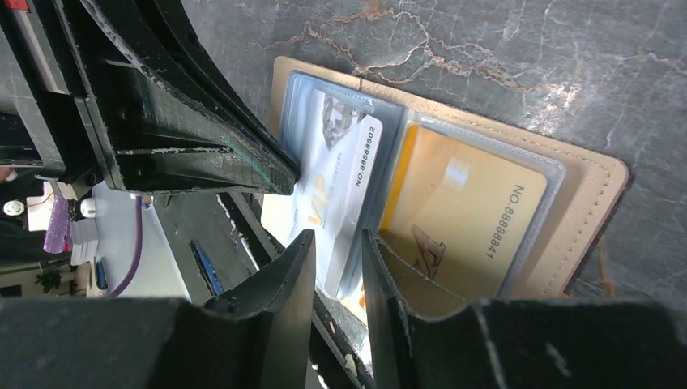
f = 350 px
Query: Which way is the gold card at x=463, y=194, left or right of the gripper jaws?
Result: right
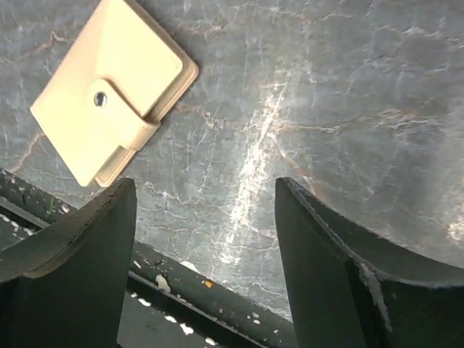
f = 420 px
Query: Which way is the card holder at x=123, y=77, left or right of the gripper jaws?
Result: left
